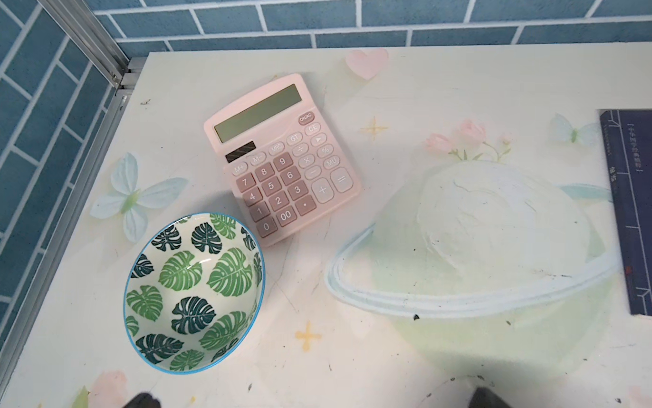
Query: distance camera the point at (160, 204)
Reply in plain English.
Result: From where the picture was taken, the point at (160, 204) is about 35.1 centimetres away.
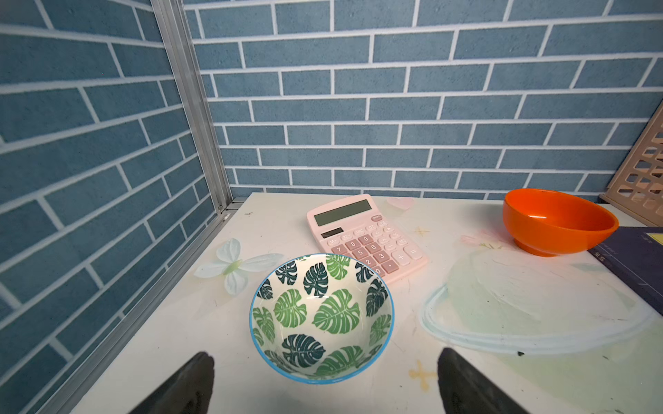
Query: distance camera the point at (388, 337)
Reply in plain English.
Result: From where the picture was taken, the point at (388, 337) is about 17.7 centimetres away.
